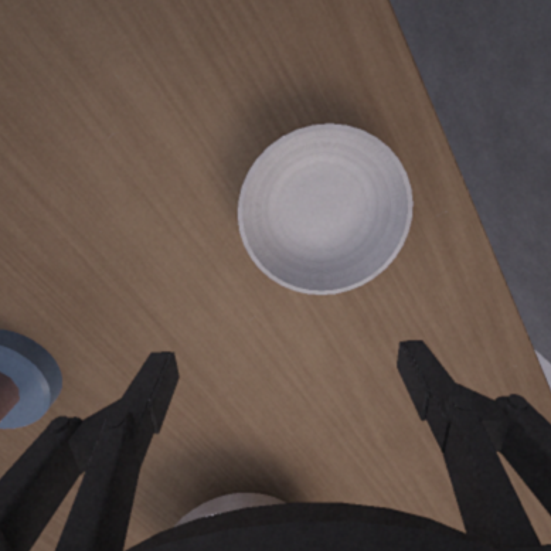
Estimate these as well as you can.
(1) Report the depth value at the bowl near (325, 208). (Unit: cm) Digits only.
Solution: 23.7
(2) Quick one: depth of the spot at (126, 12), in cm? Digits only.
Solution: 19.2
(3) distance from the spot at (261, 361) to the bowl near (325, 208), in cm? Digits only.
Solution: 14.5
